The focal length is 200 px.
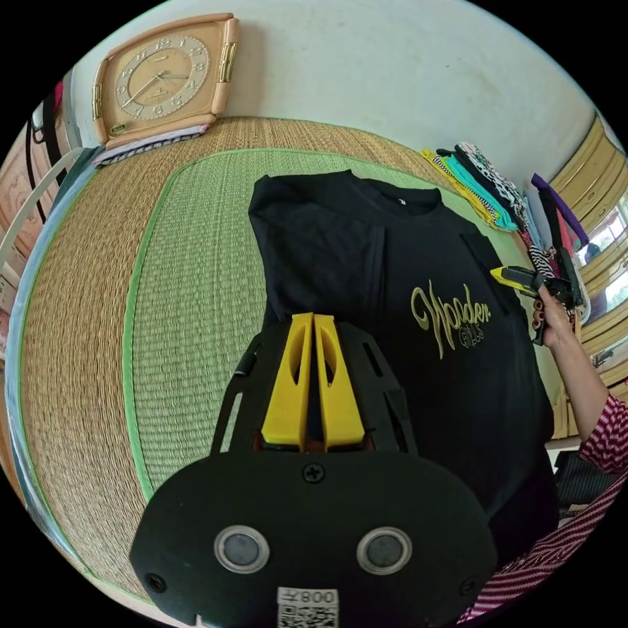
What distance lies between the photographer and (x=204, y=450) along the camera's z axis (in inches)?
5.82

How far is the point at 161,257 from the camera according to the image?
218 millimetres

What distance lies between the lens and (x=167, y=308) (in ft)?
0.644

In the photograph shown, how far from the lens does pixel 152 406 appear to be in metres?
0.151

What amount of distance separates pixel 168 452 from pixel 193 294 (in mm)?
179

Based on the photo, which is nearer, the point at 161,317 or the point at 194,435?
the point at 194,435

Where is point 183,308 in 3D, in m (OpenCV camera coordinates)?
(-0.152, -0.009, 0.202)

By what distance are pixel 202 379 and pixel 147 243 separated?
8.59 inches

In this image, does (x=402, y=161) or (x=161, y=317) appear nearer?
(x=161, y=317)

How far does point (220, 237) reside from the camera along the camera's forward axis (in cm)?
25.2

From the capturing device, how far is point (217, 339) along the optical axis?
0.198 meters

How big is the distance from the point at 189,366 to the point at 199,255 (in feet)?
0.474

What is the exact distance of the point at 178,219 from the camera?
0.248m

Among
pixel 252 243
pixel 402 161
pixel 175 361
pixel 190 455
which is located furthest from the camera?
pixel 402 161

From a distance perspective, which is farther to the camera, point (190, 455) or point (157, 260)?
point (157, 260)

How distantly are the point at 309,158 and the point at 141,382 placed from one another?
527mm

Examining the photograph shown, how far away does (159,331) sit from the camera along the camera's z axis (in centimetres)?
18.4

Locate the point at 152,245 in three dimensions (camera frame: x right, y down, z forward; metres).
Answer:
(-0.233, -0.103, 0.221)

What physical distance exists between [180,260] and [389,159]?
2.168ft

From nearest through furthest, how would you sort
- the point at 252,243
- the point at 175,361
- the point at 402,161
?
the point at 175,361, the point at 252,243, the point at 402,161

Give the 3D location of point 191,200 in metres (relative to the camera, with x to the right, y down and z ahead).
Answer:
(-0.207, -0.197, 0.270)

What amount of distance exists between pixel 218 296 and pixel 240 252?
0.228 feet

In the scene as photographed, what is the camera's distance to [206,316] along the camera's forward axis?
0.205 meters
